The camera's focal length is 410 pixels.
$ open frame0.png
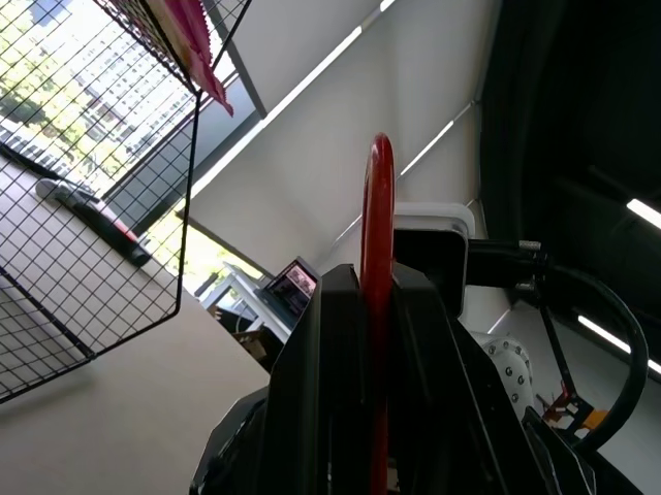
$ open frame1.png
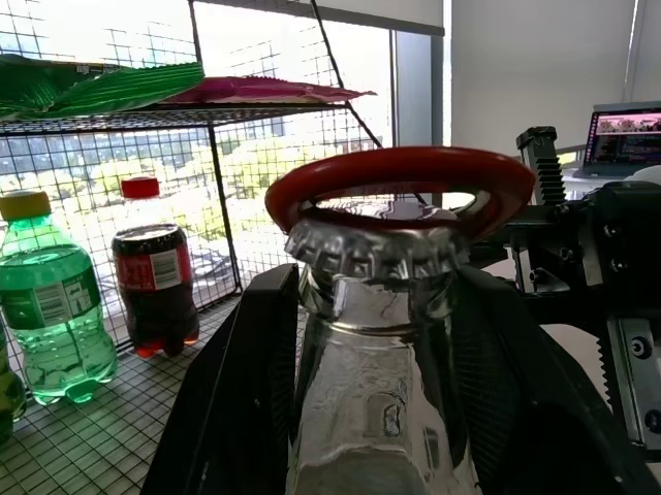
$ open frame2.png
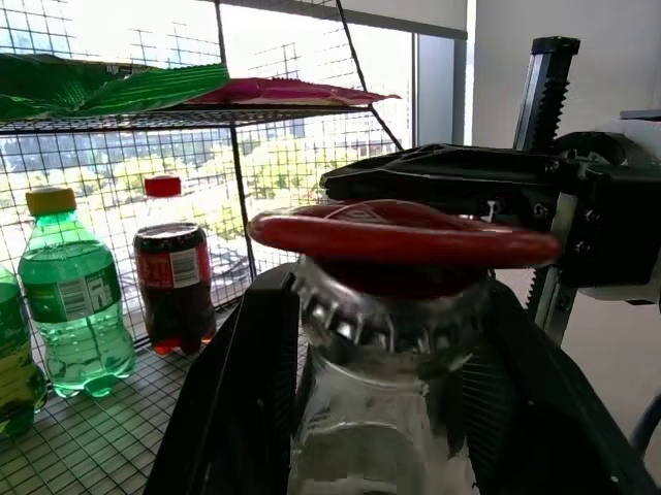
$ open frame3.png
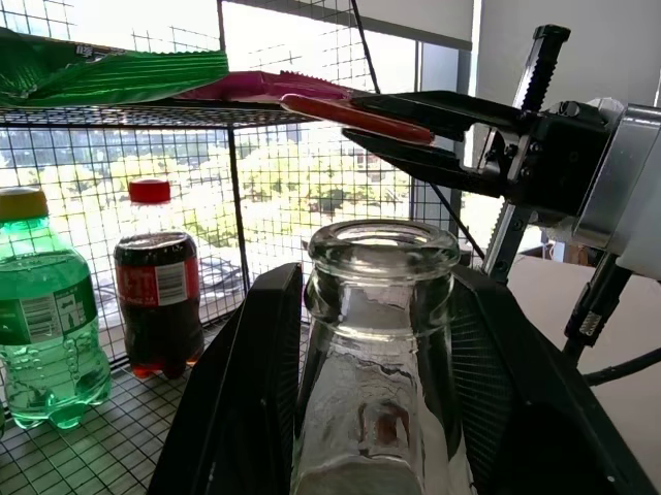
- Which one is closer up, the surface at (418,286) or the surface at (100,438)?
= surface at (418,286)
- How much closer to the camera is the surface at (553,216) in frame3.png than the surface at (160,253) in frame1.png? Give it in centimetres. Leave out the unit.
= 19.2
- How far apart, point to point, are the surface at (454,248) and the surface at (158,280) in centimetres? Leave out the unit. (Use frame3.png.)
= 27.3
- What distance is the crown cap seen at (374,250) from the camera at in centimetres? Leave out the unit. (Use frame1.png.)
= 6.9
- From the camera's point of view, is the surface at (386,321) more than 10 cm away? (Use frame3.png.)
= no
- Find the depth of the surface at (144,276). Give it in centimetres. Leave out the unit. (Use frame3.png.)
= 29.8
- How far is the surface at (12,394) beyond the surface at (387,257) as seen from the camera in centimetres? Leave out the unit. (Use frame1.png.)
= 20.8
